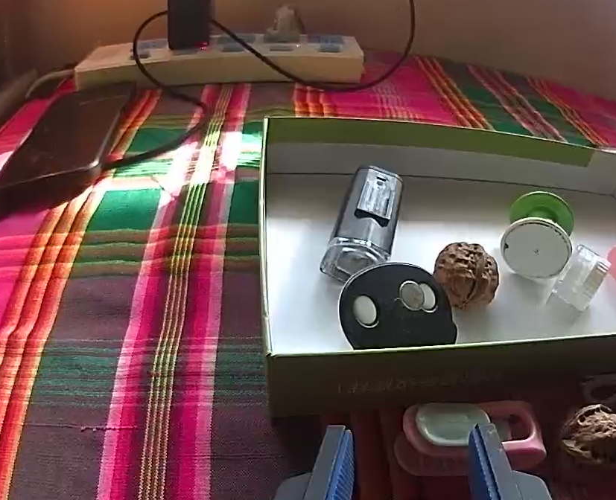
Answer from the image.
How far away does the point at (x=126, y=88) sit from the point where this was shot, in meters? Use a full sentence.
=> The z-distance from the camera to the point at (x=126, y=88) is 0.34 m.
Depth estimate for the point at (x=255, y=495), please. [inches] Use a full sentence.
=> The point at (x=255, y=495) appears at a camera distance of 5 in.
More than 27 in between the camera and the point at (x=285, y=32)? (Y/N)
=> N
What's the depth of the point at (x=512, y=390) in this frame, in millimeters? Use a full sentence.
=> The distance from the camera to the point at (x=512, y=390) is 149 mm.
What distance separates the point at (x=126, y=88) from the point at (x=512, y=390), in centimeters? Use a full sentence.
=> distance from the point at (x=126, y=88) to the point at (x=512, y=390) is roughly 35 cm
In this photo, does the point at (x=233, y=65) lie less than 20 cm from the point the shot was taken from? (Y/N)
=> N
